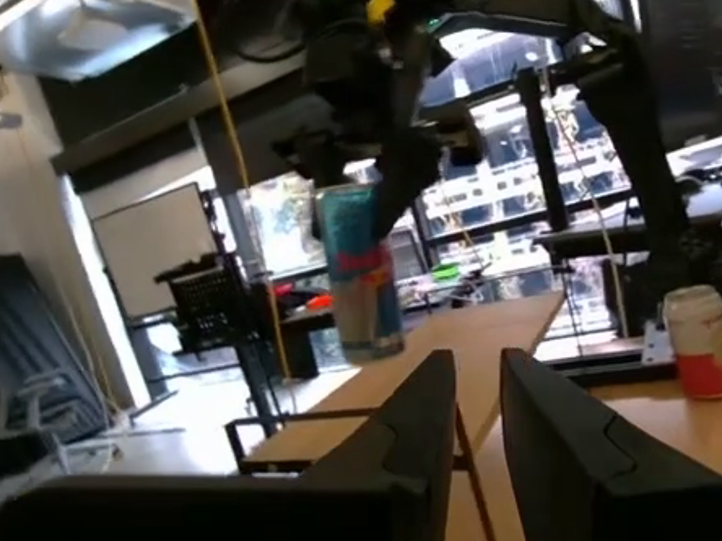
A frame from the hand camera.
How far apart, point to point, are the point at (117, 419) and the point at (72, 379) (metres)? 0.48
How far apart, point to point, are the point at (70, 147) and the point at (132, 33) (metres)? 1.43
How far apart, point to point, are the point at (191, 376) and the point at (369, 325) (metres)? 4.15
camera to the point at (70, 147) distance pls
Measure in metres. 4.46
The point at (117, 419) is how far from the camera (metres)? 4.45
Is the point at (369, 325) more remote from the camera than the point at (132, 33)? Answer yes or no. No.
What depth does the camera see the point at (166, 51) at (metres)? 3.91
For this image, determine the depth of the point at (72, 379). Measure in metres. 4.28
